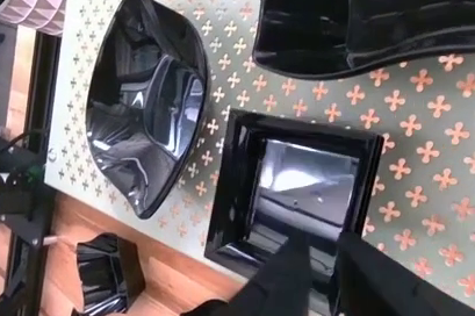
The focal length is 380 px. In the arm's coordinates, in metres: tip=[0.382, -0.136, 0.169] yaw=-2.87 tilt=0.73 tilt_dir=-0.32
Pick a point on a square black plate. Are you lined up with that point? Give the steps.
Square black plate: pixel (299, 169)
Spot straight below the gripper: (379, 233)
Gap right in the picture ~ -0.024 m
Gap up in the picture ~ 0.023 m
Picture right, in the arm's axes = (cos(yaw), sin(yaw)) = (cos(-2.87), sin(-2.87)) = (-0.963, -0.268)
Picture up, in the arm's axes = (-sin(yaw), cos(yaw)) = (0.268, -0.963)
Move = gap right * picture right + gap up * picture up = -0.024 * (-0.963, -0.268) + 0.023 * (0.268, -0.963) = (0.029, -0.016) m
Target = tip + move = (0.382, -0.136) + (0.029, -0.016) = (0.411, -0.152) m
Distance to move = sqrt(0.029**2 + (-0.016)**2) = 0.033 m
Lined up (within 0.02 m)? 0.033 >= 0.02, so no
